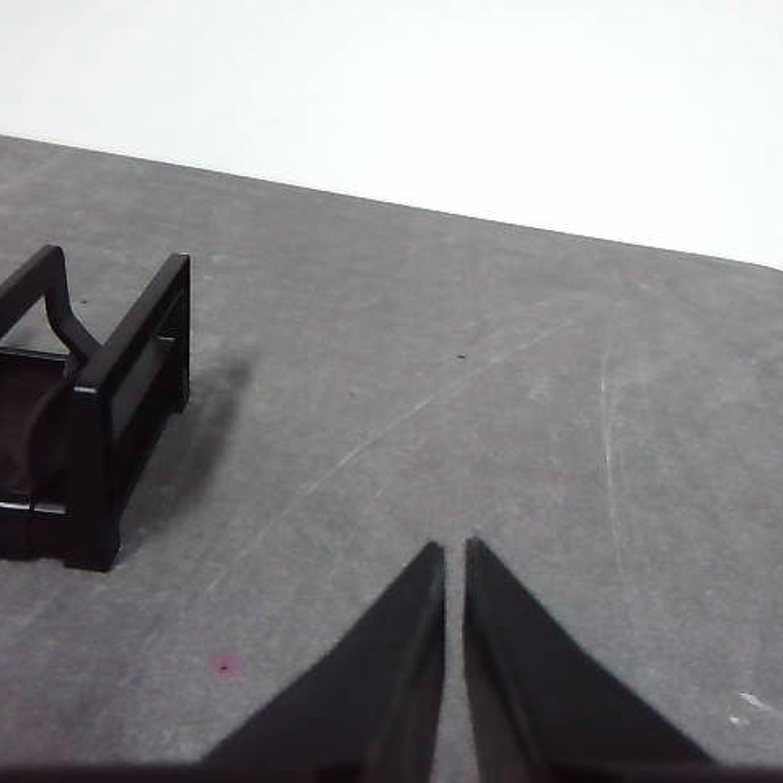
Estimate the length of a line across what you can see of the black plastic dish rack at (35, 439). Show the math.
Actual size ≈ 12.4 cm
Edges: (29, 557), (59, 248)
Apparent size = √((59 - 29)² + (557 - 248)²) = 310 px
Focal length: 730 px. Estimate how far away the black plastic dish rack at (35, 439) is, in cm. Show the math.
Depth = focal length · actual size / apparent size = 730 · 12.4 / 310 = 29.2 cm
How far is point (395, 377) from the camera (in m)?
0.426
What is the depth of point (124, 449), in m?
0.271
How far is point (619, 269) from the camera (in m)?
0.661
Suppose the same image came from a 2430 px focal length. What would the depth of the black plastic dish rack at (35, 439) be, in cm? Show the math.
Depth = focal length · actual size / apparent size = 2430 · 12.4 / 310 = 97.2 cm
